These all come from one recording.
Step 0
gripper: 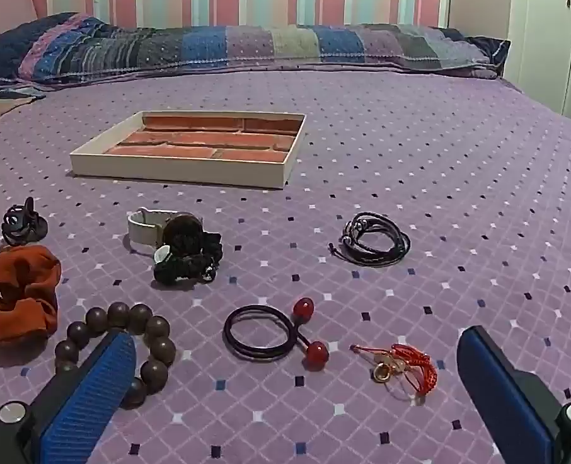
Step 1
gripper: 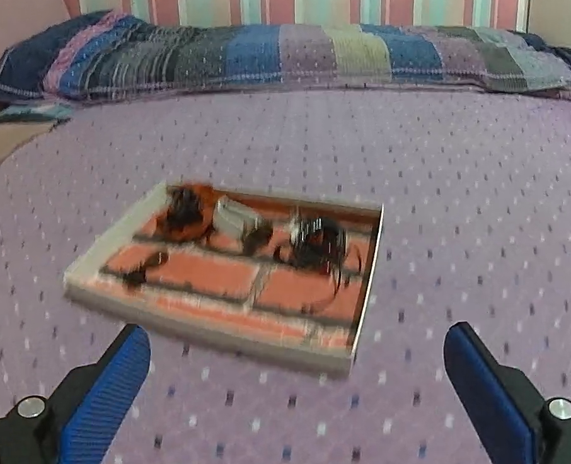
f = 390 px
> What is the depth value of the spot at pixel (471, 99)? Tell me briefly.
The spot at pixel (471, 99) sits 100cm from the camera.
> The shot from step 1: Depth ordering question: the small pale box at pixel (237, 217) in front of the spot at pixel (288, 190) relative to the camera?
Yes
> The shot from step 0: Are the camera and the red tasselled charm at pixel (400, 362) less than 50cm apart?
Yes
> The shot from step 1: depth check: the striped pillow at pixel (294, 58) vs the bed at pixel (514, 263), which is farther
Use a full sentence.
For the striped pillow at pixel (294, 58) versus the bed at pixel (514, 263), the deeper object is the striped pillow.
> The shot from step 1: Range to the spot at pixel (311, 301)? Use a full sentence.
Looking through the camera, the spot at pixel (311, 301) is about 41cm away.
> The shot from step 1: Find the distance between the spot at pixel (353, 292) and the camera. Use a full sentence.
The z-distance from the camera to the spot at pixel (353, 292) is 41cm.
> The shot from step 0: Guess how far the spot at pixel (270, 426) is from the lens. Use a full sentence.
In camera coordinates, the spot at pixel (270, 426) has a depth of 23cm.
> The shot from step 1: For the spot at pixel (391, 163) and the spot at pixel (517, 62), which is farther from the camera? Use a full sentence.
Measured from the camera, the farther of the spot at pixel (391, 163) and the spot at pixel (517, 62) is the spot at pixel (517, 62).
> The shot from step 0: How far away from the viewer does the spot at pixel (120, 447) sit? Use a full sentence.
From where the picture was taken, the spot at pixel (120, 447) is about 21cm away.
